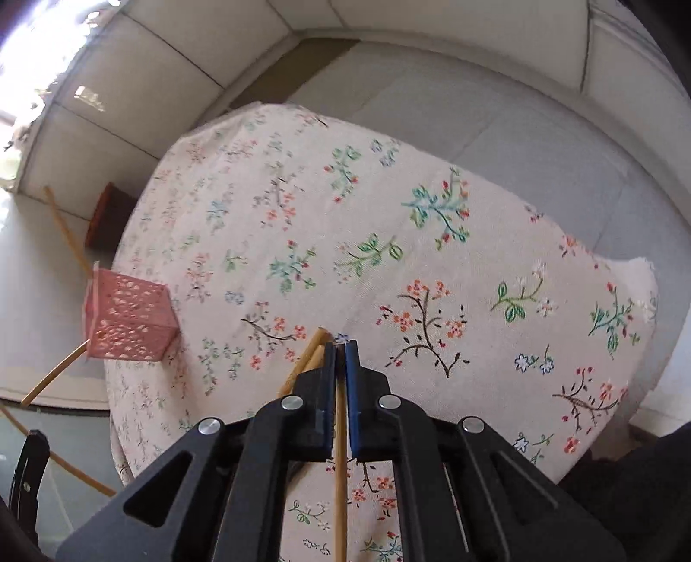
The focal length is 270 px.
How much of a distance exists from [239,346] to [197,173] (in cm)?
26.5

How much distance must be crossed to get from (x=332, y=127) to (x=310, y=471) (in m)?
0.28

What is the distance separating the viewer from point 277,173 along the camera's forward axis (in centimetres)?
22.8

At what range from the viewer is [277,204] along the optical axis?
21.7 centimetres

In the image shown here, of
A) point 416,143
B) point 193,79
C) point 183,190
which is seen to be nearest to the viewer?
point 183,190

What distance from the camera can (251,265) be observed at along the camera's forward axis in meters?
0.21

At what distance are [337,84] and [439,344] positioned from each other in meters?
0.81

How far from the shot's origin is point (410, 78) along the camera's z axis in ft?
1.70

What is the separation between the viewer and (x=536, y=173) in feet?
1.16

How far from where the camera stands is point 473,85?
0.44 metres

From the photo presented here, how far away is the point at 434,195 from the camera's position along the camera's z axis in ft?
0.52

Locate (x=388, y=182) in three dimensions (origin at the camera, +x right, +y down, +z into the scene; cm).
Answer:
(3.3, -7.2, 17.4)

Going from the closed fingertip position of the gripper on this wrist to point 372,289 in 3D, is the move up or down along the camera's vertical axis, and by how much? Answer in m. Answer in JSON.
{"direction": "up", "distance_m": 0.034}

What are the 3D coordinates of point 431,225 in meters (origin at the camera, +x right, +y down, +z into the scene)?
(0.055, -0.037, 0.153)

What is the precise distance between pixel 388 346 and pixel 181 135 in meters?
1.21

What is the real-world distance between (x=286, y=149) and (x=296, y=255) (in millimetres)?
118

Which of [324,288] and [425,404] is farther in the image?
[324,288]

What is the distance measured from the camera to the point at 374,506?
12.6 cm

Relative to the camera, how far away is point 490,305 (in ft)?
0.42

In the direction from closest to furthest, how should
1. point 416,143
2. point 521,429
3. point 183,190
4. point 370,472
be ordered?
point 521,429 < point 370,472 < point 183,190 < point 416,143

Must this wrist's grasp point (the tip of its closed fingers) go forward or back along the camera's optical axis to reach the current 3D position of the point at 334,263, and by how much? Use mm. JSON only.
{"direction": "forward", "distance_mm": 49}

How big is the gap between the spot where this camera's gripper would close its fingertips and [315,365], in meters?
0.04

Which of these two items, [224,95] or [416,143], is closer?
[416,143]

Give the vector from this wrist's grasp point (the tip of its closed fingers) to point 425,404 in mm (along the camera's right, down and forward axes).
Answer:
(46, 29, 3)

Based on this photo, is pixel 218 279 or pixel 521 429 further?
pixel 218 279

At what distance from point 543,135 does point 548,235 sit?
0.45 meters

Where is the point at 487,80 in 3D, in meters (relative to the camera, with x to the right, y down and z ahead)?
(0.355, -0.495, 0.423)
